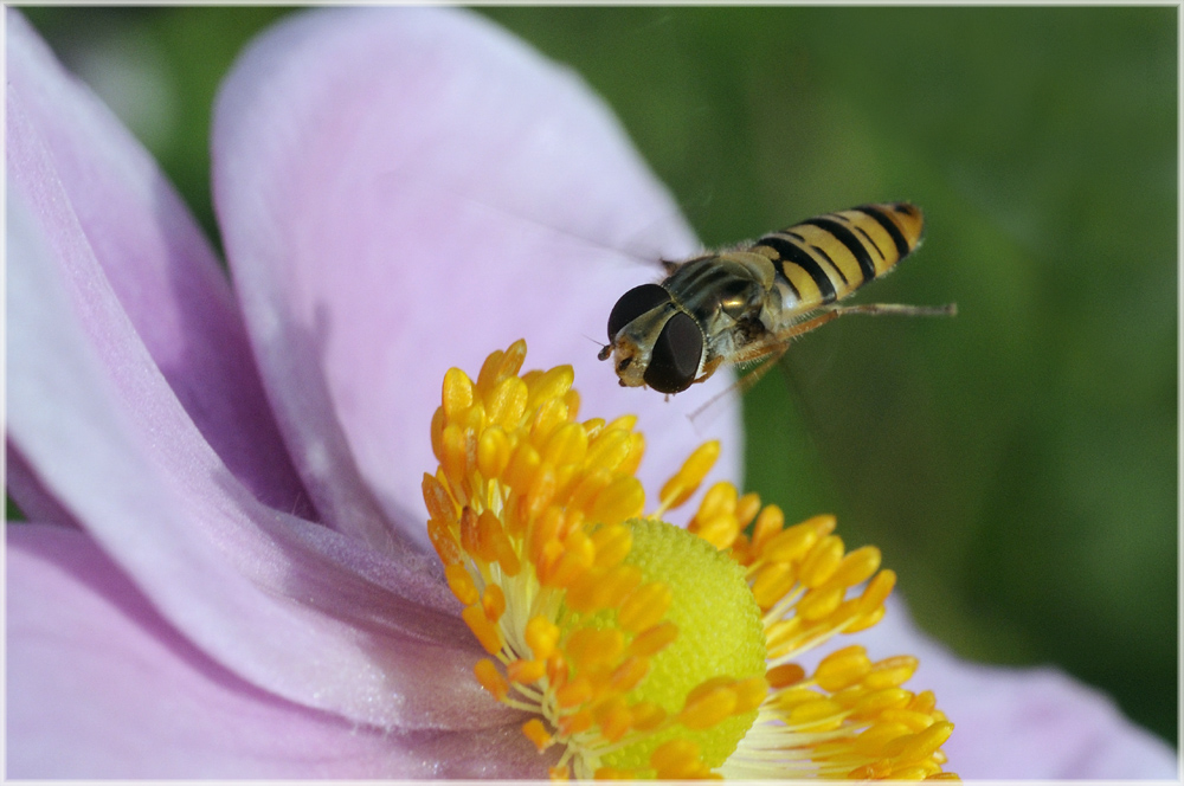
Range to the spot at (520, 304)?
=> 5.4 centimeters
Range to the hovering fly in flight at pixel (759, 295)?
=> 4.8 centimeters
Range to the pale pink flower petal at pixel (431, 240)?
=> 5.2 centimeters
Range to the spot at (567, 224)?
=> 5.5 centimeters
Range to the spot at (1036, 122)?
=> 6.6 centimeters
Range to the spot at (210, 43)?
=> 6.2 centimeters
